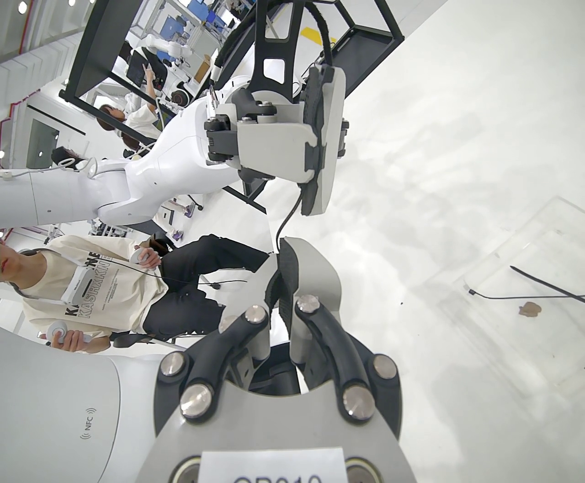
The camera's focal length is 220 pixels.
Question: Could you figure out which of the spot at pixel (x=49, y=380) and the spot at pixel (x=276, y=139) is farther away?
Answer: The spot at pixel (x=49, y=380)

Question: Calculate the distance from the spot at pixel (x=393, y=206) to the spot at pixel (x=91, y=372). In metres, please.
Answer: About 0.479 m

Question: From the camera, how far is the spot at pixel (x=417, y=139) (metres)?
Answer: About 0.265 m

Question: The spot at pixel (x=432, y=371) vs the spot at pixel (x=252, y=164), which is nearer the lens?
Answer: The spot at pixel (x=252, y=164)

Question: What's the distance to the spot at pixel (x=91, y=372) from the camera position (metres)?
Answer: About 0.317 m

